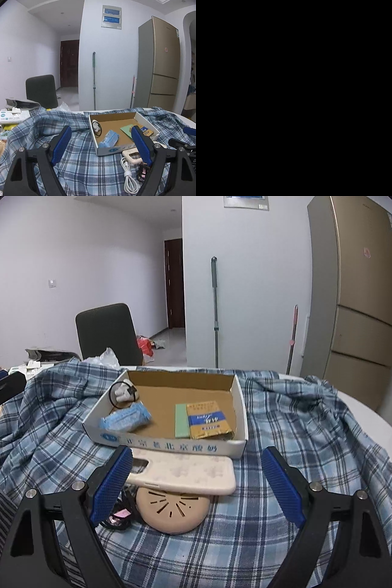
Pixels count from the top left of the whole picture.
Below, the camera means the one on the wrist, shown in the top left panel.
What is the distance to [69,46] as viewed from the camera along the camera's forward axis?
136.71 inches

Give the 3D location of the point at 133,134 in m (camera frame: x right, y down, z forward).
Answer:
(0.046, 0.048, 0.108)

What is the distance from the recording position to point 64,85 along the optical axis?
4.026 meters

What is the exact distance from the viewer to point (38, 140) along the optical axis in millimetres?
242

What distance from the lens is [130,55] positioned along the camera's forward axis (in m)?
1.313

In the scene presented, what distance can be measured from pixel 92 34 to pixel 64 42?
3.033m

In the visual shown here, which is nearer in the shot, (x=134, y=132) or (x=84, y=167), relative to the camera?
(x=134, y=132)

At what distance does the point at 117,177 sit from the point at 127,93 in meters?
1.446

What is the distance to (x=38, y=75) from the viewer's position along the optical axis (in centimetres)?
212.0

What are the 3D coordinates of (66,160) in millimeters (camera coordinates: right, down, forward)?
(-94, 176, 210)

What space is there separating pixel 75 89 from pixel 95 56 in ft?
8.986

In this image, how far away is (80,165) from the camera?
7.92 inches

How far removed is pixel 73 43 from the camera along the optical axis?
343.3 centimetres

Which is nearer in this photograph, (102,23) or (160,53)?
(160,53)

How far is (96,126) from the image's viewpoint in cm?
33.2

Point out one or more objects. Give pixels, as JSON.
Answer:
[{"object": "coiled white cable", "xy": [128, 177]}]

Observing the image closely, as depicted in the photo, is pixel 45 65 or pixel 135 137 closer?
pixel 135 137

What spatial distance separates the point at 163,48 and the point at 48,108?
1.616 meters
